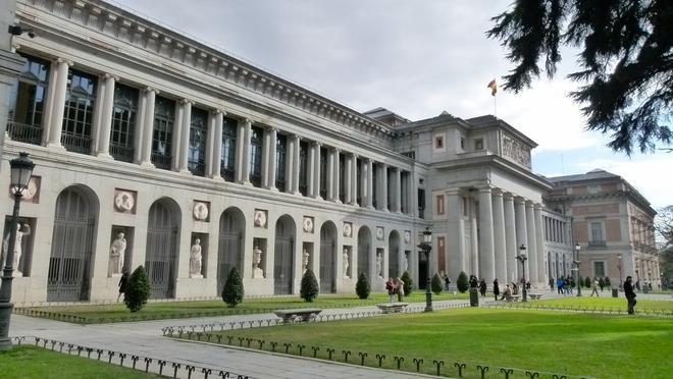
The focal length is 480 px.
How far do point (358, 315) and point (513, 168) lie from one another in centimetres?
4182

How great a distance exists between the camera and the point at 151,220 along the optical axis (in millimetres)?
29125

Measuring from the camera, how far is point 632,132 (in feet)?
29.0

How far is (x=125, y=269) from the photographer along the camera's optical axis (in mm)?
26703

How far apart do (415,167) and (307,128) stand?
18221mm

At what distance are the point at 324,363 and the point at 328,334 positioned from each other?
176 inches

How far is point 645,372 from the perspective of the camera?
9102 mm

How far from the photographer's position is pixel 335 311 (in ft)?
78.5

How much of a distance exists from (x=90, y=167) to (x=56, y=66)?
5.43 meters

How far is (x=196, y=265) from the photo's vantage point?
30172 mm

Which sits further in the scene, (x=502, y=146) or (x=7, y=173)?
(x=502, y=146)

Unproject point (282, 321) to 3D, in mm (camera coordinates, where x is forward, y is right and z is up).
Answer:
(18422, -2054, -5066)

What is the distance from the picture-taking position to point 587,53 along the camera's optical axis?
8.32 m

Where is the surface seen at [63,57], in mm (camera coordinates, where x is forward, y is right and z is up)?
(24953, -14174, 6862)

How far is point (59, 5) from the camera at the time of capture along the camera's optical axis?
84.5 feet

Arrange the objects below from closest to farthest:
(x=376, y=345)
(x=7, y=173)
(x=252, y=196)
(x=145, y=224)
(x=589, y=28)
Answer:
(x=589, y=28) → (x=376, y=345) → (x=7, y=173) → (x=145, y=224) → (x=252, y=196)

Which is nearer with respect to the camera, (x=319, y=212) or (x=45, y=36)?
(x=45, y=36)

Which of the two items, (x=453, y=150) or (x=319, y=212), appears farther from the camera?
(x=453, y=150)

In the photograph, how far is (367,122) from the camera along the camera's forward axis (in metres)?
51.4

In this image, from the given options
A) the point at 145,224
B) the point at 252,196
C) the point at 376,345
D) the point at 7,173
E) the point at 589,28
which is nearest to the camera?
the point at 589,28

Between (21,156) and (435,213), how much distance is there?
4850 centimetres

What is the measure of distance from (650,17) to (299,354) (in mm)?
9335

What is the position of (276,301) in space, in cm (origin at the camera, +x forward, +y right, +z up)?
(2934, -365, -682)
